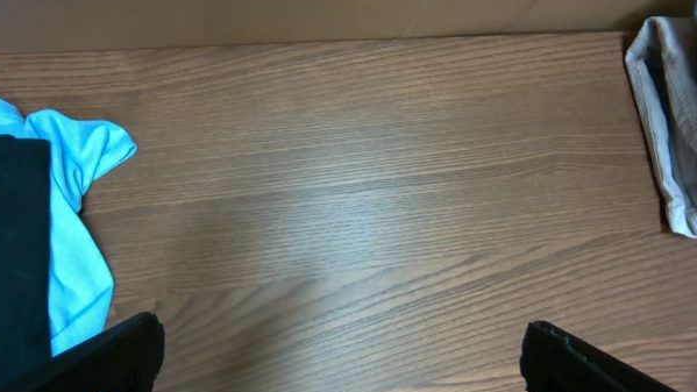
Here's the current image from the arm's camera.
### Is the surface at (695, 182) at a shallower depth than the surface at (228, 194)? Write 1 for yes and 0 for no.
0

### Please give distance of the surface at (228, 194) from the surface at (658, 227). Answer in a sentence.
The segment joining the surface at (228, 194) and the surface at (658, 227) has a length of 50.2cm.

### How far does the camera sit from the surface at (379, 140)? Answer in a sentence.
The camera sees the surface at (379, 140) at a depth of 41.5cm.

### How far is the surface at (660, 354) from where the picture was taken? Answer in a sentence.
The range from the camera to the surface at (660, 354) is 42.7cm.

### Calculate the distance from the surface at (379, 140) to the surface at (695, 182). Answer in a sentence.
The segment joining the surface at (379, 140) and the surface at (695, 182) has a length of 37.5cm.

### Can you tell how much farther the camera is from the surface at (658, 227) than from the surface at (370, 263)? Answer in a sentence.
Relative to the camera, the surface at (658, 227) is deeper than the surface at (370, 263) by 6.4cm.

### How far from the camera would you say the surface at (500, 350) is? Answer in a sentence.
The z-distance from the camera to the surface at (500, 350) is 39.8cm.

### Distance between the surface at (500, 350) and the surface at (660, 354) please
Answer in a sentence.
distance from the surface at (500, 350) to the surface at (660, 354) is roughly 19.7cm

